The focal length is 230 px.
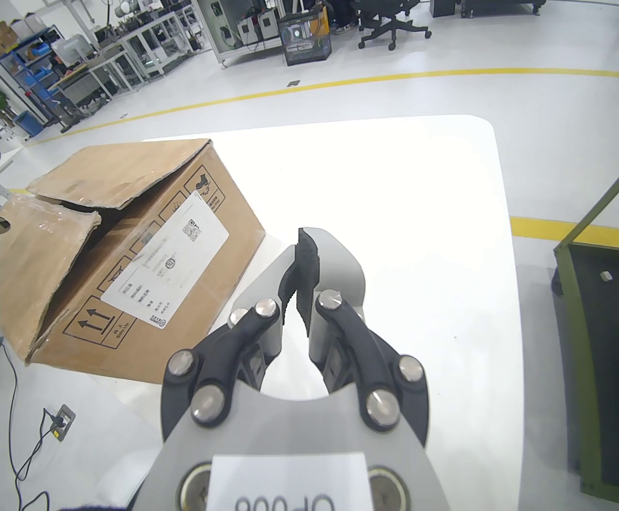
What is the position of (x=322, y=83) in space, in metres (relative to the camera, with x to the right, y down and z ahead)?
(0.186, -1.453, 2.037)

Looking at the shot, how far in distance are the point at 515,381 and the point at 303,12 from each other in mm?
3172

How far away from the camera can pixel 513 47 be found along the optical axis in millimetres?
1659

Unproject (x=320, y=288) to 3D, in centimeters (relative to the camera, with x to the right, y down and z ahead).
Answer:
(0.8, 1.8, 9.8)

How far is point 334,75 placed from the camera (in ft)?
6.787

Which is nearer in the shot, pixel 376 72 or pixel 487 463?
pixel 487 463

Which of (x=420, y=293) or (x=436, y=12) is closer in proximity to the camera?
(x=420, y=293)

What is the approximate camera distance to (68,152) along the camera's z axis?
3002 mm

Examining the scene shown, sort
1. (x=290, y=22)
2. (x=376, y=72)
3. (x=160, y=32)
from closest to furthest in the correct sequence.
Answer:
(x=376, y=72) < (x=290, y=22) < (x=160, y=32)

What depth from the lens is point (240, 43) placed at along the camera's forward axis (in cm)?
283.6

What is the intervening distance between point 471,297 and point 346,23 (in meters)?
3.697

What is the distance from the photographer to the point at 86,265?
17.9cm

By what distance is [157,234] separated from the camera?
0.683 feet

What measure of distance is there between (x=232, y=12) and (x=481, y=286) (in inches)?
155.02

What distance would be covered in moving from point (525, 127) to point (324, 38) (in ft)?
6.878

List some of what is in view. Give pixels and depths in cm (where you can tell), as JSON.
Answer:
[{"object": "green rack", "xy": [589, 338]}, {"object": "white label", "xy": [167, 272], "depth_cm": 22.5}]

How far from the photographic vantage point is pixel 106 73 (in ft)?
12.812

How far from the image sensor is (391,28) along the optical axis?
213.3 cm
